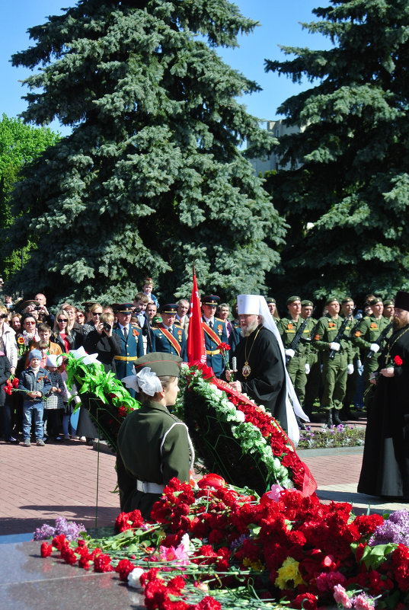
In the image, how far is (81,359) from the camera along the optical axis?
5.70 m

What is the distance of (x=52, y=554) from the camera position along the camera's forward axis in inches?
127

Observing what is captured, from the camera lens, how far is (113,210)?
61.1 ft

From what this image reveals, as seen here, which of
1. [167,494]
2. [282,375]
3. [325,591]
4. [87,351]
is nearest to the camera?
[325,591]

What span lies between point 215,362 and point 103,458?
4.00m

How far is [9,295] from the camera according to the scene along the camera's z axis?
20391 millimetres

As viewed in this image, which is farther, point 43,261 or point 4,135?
point 4,135

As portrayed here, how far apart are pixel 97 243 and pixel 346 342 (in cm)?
790

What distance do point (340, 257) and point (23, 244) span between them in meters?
8.92

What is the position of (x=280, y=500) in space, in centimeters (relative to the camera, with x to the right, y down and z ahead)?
(36, 93, 349)

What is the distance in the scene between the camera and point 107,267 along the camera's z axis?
18828 mm

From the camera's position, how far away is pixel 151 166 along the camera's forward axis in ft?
60.8

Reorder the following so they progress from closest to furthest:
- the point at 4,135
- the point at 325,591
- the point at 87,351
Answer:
the point at 325,591, the point at 87,351, the point at 4,135

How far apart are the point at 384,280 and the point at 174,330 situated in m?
9.77

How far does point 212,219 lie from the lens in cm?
1975

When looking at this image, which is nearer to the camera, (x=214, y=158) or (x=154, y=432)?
(x=154, y=432)

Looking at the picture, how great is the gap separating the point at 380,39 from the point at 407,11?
108 centimetres

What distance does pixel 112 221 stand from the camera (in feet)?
63.1

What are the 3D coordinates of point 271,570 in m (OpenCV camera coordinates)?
(0.28, 1.10, 3.04)

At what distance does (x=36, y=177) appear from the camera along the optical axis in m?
19.4

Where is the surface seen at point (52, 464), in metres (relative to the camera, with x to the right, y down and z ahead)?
(-1.99, 2.10, 9.63)

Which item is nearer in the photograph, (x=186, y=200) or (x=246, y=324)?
(x=246, y=324)

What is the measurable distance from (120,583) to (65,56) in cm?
1787
